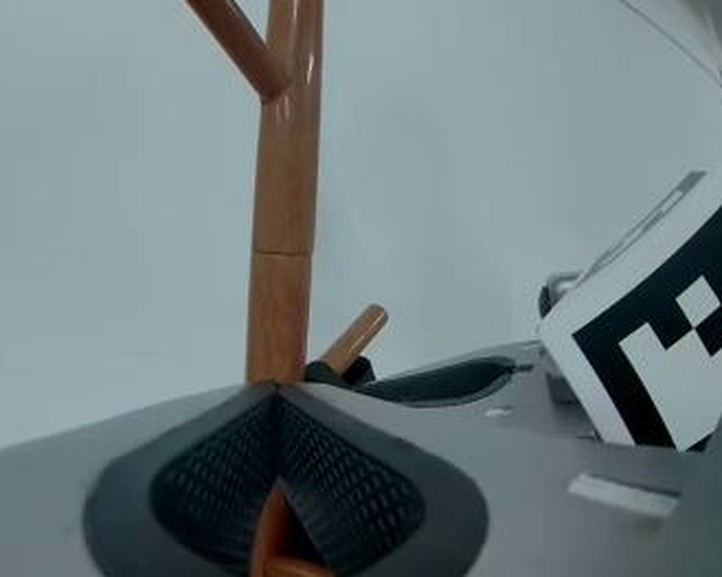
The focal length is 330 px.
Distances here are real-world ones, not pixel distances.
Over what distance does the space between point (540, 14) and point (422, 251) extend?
0.789 metres

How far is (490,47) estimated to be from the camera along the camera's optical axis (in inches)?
26.69

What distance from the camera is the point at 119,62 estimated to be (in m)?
0.407

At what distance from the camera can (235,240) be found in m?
0.552

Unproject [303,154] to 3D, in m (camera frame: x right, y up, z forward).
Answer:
(-0.024, 0.059, 0.137)

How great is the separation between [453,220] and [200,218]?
51.0 cm

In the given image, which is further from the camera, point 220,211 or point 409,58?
point 409,58

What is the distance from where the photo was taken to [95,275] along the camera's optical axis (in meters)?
0.472

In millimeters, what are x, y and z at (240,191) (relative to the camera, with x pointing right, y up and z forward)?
(-211, 169, 539)

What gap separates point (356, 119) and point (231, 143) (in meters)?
0.249

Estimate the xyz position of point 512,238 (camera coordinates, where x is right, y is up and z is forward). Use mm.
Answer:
(356, 108, 769)

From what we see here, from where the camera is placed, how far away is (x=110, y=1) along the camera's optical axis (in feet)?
1.202

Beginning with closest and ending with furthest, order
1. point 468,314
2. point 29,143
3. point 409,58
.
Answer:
point 29,143 → point 409,58 → point 468,314

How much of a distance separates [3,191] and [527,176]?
44.97 inches

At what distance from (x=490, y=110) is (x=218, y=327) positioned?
753mm

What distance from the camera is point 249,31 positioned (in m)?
0.110

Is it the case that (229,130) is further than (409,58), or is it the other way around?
(409,58)

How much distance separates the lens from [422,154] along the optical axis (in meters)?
0.654

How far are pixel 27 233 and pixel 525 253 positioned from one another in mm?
1070

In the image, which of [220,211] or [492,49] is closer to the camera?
[220,211]

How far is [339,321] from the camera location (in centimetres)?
65.0

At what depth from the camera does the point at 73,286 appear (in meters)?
0.460

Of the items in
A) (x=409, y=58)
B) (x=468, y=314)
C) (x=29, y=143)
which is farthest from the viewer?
(x=468, y=314)
